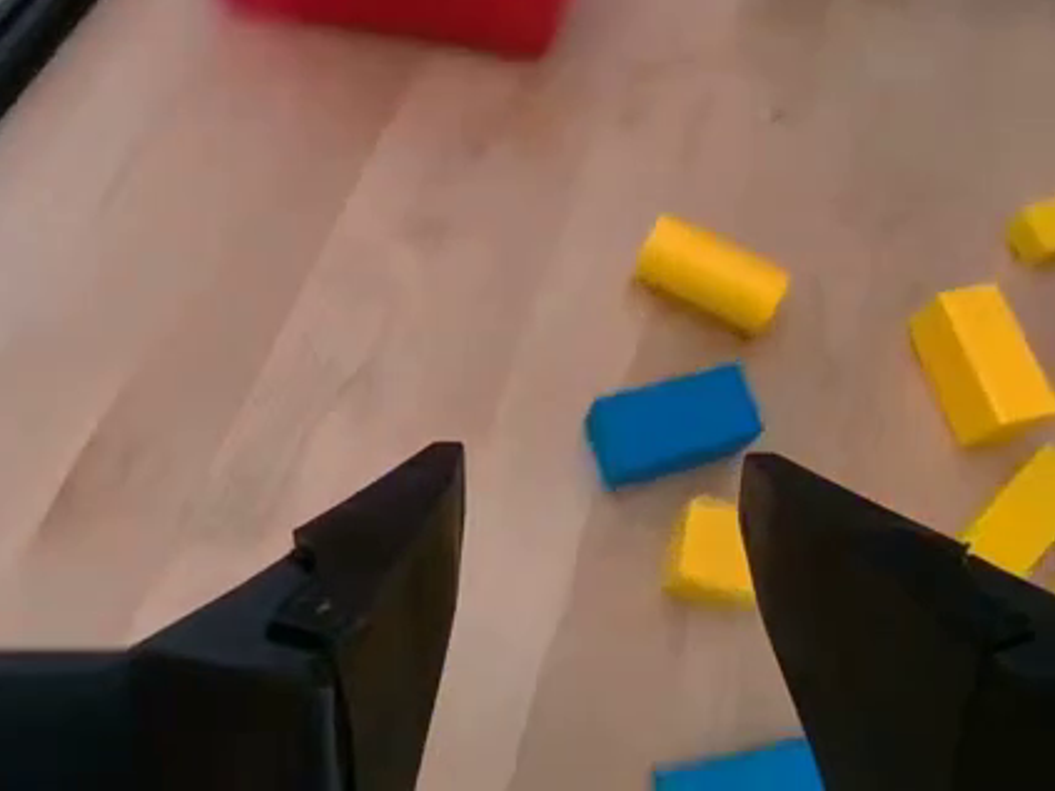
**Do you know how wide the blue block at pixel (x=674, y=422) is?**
approx. 3.4 centimetres

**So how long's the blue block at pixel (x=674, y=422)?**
approx. 6.4 centimetres

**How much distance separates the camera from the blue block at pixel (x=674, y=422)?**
approx. 29.9 centimetres

